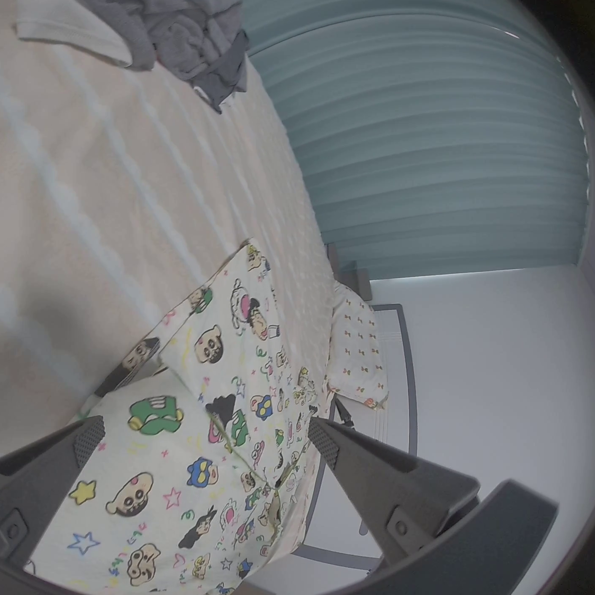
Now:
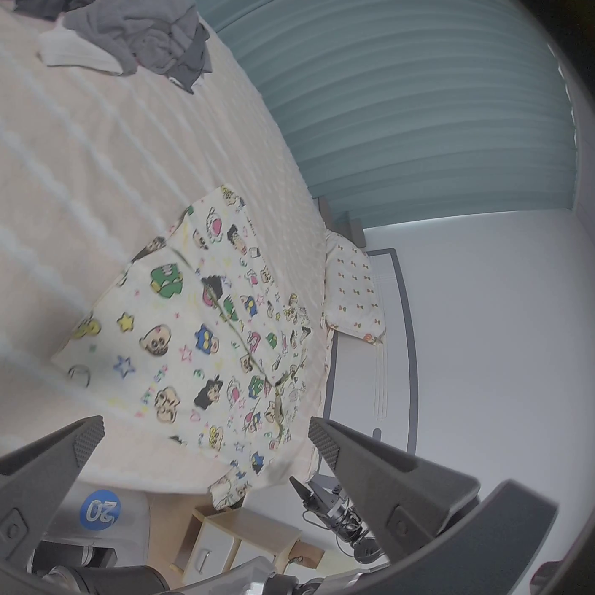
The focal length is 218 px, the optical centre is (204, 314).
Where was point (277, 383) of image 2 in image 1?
[278, 483]
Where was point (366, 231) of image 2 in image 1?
[372, 283]
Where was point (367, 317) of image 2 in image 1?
[370, 381]
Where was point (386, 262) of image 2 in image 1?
[392, 318]
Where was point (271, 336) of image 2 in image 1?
[277, 433]
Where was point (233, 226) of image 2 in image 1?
[253, 301]
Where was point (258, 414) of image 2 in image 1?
[252, 521]
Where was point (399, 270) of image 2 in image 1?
[405, 329]
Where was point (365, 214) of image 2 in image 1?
[373, 265]
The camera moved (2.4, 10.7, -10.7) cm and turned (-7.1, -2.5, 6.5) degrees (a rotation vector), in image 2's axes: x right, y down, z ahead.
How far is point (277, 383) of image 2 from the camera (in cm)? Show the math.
Match in image 1: (278, 483)
Lens distortion: too large to triangulate
Estimated depth ≈ 51.7 cm
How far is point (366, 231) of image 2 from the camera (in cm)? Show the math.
Match in image 1: (372, 283)
Lens distortion: too large to triangulate
Estimated depth ≈ 142.4 cm
